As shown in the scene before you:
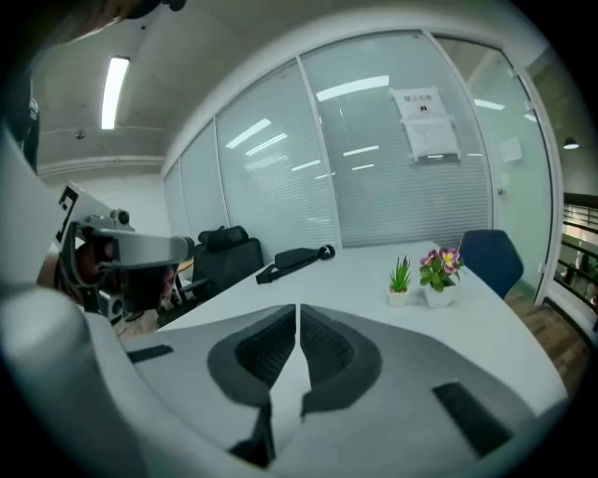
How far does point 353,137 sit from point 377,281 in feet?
2.729

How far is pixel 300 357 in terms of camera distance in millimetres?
240

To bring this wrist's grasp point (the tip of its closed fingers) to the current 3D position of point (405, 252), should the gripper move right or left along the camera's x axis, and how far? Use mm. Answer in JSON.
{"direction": "right", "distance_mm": 554}

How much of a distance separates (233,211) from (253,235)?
345mm

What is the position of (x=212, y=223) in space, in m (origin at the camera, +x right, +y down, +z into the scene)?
(-1.020, -0.162, 1.516)

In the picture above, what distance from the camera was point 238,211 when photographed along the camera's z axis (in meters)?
1.280

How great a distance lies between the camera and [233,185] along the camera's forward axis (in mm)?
1244

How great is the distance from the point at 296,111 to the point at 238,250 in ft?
3.904

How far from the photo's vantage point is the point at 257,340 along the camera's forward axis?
0.204 feet

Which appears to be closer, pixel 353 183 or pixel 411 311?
pixel 411 311

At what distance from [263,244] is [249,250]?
13.6cm

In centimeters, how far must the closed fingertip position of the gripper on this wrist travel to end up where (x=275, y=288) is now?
49.1

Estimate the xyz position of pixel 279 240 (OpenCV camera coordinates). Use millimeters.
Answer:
(-154, 26, 1137)

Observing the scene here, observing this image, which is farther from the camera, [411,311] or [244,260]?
[244,260]

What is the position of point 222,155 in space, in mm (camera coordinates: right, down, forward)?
(-779, -842, 1229)

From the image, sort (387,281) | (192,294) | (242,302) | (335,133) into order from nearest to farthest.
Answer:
1. (387,281)
2. (242,302)
3. (335,133)
4. (192,294)

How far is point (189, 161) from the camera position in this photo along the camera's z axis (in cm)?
154.6

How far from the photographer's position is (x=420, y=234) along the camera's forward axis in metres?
0.691

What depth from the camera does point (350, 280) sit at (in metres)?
0.508

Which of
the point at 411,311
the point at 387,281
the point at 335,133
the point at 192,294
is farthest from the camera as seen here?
the point at 192,294

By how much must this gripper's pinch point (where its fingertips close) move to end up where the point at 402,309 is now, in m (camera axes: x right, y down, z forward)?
(0.273, 0.133, 0.185)

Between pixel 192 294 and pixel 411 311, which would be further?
pixel 192 294

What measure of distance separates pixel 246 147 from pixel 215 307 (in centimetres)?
123.8

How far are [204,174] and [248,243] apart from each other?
109.2 centimetres

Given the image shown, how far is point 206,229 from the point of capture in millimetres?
1608

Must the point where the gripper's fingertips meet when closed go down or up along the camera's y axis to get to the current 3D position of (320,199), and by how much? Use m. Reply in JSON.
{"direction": "up", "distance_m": 0.307}

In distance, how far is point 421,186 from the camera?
0.634 metres
